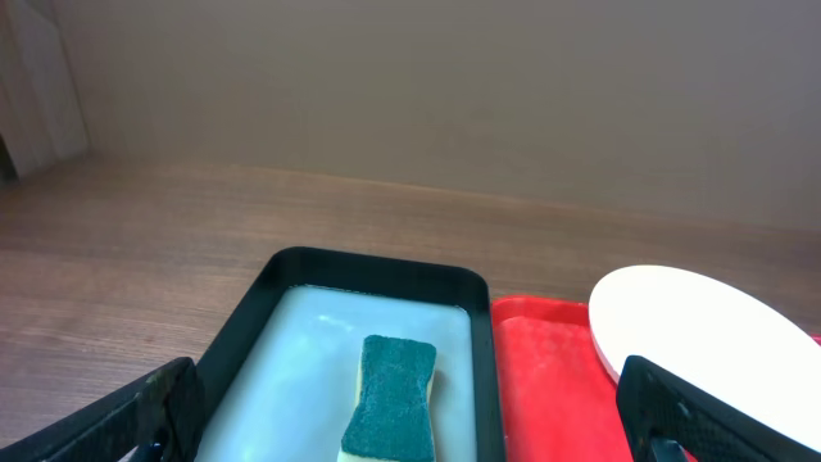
Is the sponge to the gripper's left or to its right?
left

The sponge: how far in front of the fingers, along the direction the hand points (millimeters)? A rough figure will do. Don't use digits.
ninety-one millimetres

Checking alignment with the white plate located at [671, 316]: does the arm go left or right?
right

Relative to the claw's center line in the wrist camera, how far up or down is the sponge (millimeters)? A rough figure will do. Don't use digits.
down by one hundred thirty-seven millimetres

